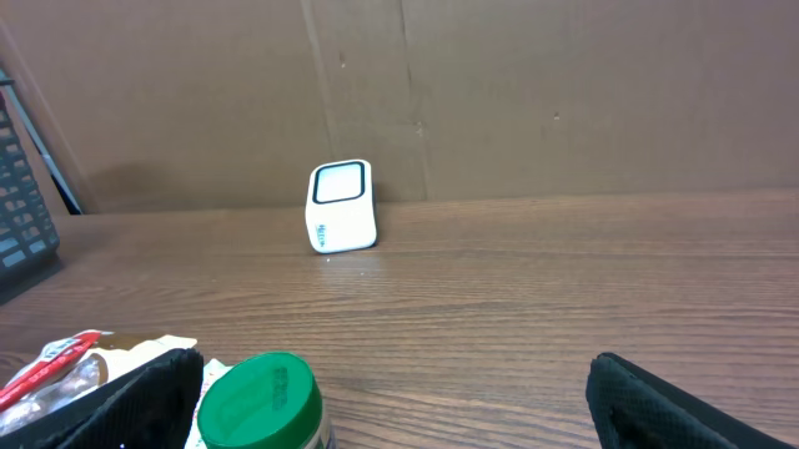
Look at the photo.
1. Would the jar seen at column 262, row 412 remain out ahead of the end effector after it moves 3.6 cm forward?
yes
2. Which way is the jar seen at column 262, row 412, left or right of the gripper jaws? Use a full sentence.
For alignment with the jar seen at column 262, row 412, the direction of travel is left.
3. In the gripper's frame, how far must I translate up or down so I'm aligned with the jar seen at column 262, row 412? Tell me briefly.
It's 11.3 cm down in the gripper's frame.
